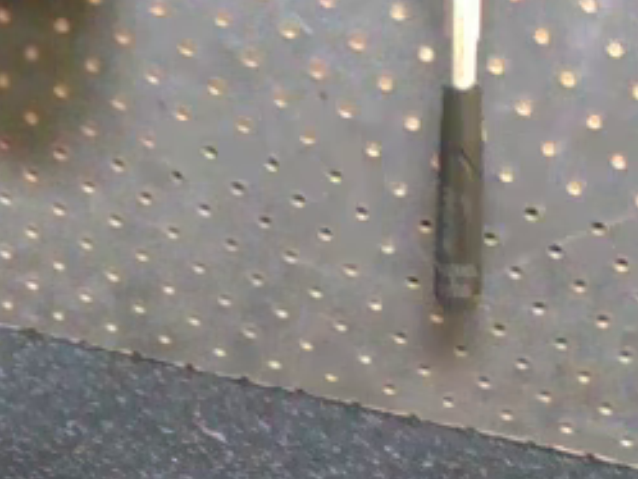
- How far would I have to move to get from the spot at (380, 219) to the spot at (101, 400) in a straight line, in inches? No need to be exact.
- 6 in
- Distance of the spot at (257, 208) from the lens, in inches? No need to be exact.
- 14 in
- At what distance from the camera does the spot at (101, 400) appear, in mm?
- 356 mm
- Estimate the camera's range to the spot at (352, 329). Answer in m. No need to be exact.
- 0.36 m
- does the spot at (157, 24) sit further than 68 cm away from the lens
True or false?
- false
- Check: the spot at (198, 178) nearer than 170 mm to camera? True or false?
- false
